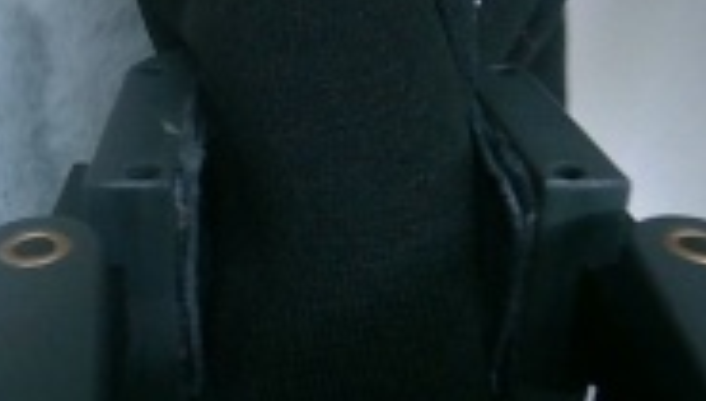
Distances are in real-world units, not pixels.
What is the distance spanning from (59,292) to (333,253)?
0.108ft

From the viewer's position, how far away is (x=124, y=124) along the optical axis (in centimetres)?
9.1

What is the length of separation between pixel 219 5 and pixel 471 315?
0.149 ft

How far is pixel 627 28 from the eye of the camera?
0.795 feet

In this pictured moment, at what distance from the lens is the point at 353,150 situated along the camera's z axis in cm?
9.3

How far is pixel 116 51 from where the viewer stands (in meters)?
0.194

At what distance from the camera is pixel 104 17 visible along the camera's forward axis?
19.4 cm

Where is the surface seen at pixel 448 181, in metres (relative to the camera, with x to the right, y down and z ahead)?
(0.010, -0.002, 0.095)

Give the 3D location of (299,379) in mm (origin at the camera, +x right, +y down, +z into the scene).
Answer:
(-6, 20, 94)

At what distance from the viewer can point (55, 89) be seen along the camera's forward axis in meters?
0.188

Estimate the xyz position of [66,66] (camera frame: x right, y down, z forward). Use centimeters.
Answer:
(-6.8, -3.2, 19.0)

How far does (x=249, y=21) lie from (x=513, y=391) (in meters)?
0.050

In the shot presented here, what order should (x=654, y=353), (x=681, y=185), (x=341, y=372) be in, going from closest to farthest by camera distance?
1. (x=654, y=353)
2. (x=341, y=372)
3. (x=681, y=185)

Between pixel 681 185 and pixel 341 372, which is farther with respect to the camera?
pixel 681 185

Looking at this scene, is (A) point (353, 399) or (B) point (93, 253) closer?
(B) point (93, 253)

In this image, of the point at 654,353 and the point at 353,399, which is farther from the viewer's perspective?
the point at 353,399

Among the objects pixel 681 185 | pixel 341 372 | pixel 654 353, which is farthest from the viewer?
pixel 681 185

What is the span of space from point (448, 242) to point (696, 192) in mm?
166

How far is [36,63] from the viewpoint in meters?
0.187

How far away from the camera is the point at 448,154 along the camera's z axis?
95 mm

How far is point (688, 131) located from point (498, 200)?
6.73 inches

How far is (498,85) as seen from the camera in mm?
106
